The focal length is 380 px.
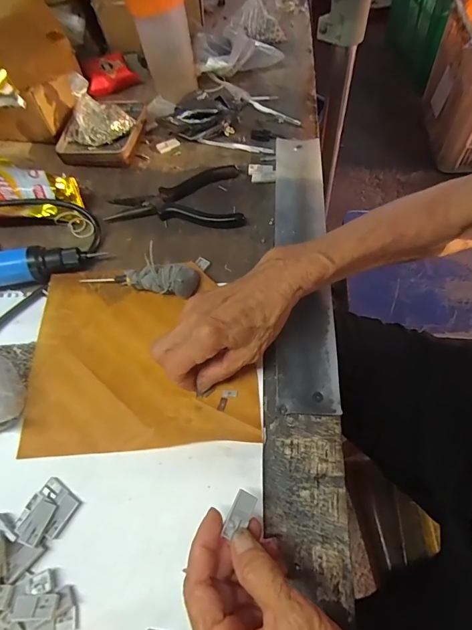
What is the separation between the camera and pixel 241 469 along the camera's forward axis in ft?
0.918

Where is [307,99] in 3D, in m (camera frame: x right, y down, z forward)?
(0.098, -0.295, 0.523)

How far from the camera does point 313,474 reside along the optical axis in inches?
11.07

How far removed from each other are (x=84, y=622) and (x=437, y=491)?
0.352 m

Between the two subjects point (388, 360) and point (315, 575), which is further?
point (388, 360)

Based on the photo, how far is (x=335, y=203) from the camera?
1352 mm

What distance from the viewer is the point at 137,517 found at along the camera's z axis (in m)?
0.272

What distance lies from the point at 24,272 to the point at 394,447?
0.432m

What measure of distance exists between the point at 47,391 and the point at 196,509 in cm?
16.1

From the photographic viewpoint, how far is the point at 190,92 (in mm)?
538

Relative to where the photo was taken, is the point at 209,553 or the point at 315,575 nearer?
the point at 209,553

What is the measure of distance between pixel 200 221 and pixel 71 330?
0.172 meters

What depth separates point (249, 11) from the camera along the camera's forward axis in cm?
59.5

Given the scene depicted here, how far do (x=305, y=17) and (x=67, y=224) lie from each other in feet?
1.840

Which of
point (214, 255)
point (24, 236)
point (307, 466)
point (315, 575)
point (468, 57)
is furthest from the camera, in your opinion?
point (468, 57)

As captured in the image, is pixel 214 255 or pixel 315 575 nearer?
pixel 315 575

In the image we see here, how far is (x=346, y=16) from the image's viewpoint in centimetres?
52.4

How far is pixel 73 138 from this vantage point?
495mm

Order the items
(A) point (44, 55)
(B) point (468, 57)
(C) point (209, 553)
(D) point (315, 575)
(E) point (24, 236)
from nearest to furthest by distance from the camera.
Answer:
(C) point (209, 553)
(D) point (315, 575)
(E) point (24, 236)
(A) point (44, 55)
(B) point (468, 57)

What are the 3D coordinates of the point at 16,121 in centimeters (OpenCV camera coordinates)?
(-28.6, -25.2, 49.7)

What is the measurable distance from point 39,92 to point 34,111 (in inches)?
0.90

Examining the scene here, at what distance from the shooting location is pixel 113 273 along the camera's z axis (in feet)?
1.284

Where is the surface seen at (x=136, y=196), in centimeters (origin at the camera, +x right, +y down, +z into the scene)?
(-11.8, -14.0, 44.9)
